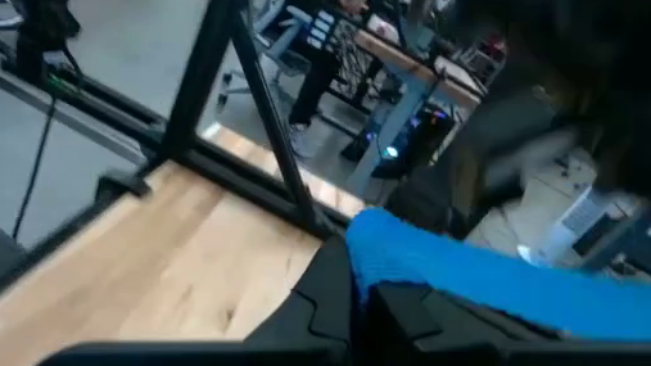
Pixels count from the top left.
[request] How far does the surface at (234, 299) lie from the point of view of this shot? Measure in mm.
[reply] Around 459 mm.
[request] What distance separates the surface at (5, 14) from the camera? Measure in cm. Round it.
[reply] Around 182 cm.
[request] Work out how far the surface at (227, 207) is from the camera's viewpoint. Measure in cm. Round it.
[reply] Around 59 cm.
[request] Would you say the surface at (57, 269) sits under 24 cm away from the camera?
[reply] No.
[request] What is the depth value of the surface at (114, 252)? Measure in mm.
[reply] Around 430 mm.
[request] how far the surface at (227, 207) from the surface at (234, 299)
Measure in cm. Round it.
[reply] Around 17 cm.
